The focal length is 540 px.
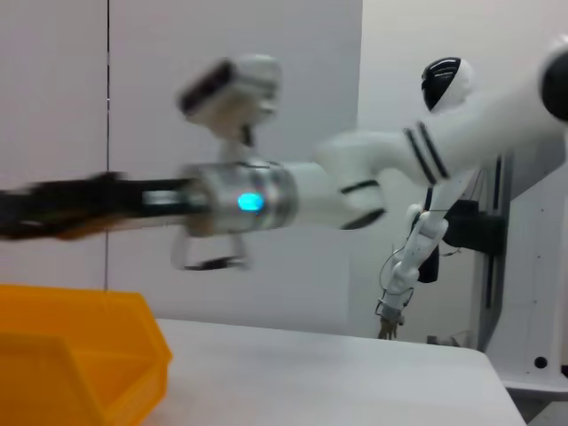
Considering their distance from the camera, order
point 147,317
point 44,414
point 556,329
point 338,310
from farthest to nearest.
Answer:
1. point 556,329
2. point 338,310
3. point 147,317
4. point 44,414

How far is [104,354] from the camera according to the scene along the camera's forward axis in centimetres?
53.3

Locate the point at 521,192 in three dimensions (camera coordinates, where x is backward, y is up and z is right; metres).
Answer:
(-1.855, 0.079, 0.827)

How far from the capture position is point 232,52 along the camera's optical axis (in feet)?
2.765

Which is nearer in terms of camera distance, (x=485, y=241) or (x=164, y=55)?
(x=164, y=55)

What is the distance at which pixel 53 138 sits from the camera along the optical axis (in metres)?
0.885

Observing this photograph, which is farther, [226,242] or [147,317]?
[226,242]

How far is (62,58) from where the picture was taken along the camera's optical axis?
0.866m

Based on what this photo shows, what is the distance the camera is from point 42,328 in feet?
1.781

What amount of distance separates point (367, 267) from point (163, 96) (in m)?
1.769

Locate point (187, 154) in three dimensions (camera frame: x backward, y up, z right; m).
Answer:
(-0.865, 0.097, -0.144)

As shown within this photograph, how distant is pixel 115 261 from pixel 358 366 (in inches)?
17.37

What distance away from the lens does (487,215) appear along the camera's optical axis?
1.978 meters

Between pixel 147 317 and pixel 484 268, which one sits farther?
pixel 484 268

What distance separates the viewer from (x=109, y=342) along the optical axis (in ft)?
1.747

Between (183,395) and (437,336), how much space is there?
6.647 ft

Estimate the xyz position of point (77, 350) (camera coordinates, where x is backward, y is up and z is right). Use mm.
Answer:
(-539, -133, -198)

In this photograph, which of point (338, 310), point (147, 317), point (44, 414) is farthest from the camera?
point (338, 310)

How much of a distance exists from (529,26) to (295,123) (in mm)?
1878

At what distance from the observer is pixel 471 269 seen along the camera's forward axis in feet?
7.795

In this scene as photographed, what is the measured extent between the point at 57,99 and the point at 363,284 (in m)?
1.841

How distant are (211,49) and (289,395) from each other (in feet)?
1.753

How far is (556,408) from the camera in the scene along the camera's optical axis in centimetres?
191.9
